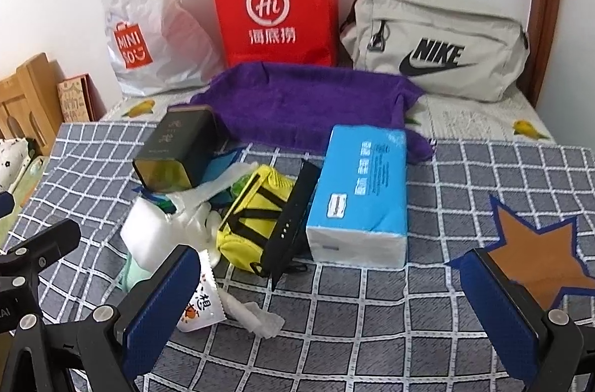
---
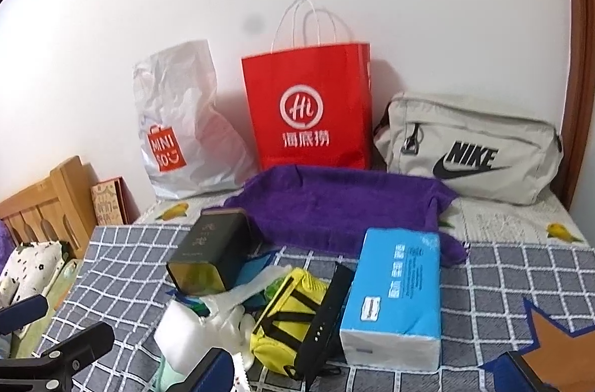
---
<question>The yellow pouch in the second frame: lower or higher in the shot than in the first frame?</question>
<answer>Lower.</answer>
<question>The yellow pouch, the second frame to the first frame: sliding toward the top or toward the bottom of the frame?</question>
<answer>Toward the top.</answer>
